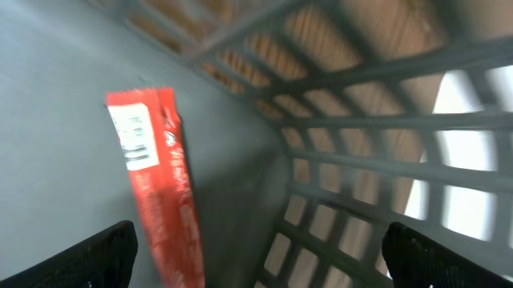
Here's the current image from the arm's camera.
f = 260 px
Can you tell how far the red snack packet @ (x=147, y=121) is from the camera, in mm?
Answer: Around 135 mm.
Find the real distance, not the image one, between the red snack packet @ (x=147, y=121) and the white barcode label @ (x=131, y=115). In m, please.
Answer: About 0.008 m apart.
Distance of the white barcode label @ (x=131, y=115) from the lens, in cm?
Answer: Roughly 13.1 cm.
